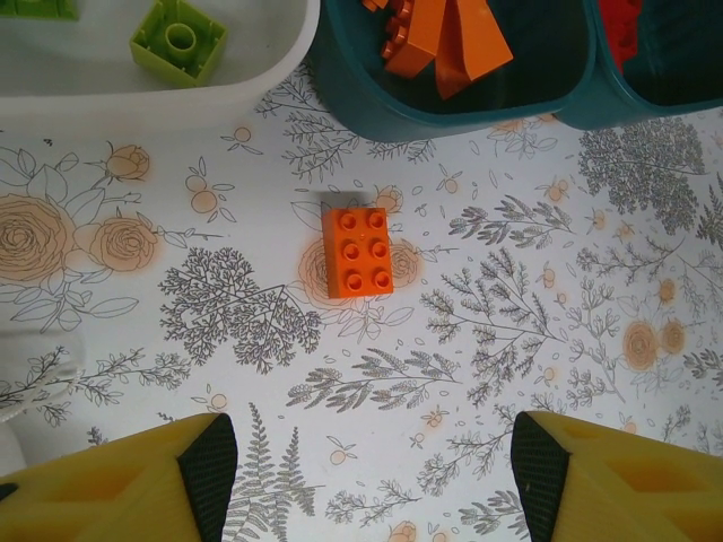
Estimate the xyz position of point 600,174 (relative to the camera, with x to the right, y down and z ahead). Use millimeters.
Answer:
(182, -76, 339)

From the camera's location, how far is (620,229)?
1.130 ft

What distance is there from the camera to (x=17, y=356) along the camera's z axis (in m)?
0.192

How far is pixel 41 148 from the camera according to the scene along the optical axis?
20.0 cm

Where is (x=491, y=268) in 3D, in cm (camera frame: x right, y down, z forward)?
(8.4, -0.2, 29.4)

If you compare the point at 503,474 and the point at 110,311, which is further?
the point at 503,474

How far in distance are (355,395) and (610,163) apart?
27.0 centimetres

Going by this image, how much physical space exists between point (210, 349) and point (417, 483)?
0.146 metres

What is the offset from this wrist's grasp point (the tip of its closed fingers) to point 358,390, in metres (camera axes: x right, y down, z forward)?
(-0.006, 0.033, 0.158)

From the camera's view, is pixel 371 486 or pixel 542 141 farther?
pixel 542 141

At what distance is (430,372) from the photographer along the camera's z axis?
0.271 meters

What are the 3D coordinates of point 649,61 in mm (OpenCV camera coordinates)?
(238, -176, 365)

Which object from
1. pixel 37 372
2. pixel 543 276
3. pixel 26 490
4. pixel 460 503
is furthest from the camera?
pixel 543 276

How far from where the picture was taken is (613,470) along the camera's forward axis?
67mm

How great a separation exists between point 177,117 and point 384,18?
0.493 ft

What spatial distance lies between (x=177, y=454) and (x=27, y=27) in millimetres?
224

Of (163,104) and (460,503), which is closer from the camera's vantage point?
(163,104)

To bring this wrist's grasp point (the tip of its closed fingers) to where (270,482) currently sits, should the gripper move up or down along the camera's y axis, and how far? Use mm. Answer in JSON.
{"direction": "down", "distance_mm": 77}

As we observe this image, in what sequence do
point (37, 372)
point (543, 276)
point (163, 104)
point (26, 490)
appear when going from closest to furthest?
1. point (26, 490)
2. point (163, 104)
3. point (37, 372)
4. point (543, 276)

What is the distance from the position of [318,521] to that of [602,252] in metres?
0.274

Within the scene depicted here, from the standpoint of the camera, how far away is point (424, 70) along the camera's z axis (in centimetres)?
27.9

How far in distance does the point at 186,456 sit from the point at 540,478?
2.45 inches

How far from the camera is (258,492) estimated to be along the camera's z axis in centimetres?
22.7

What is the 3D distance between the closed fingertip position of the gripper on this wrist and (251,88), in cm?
13.8

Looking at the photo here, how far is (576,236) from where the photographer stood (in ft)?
1.068

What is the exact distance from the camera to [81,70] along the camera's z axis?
204 mm

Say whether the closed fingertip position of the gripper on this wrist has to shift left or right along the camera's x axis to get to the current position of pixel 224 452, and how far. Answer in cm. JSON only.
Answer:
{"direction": "left", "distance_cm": 3.0}
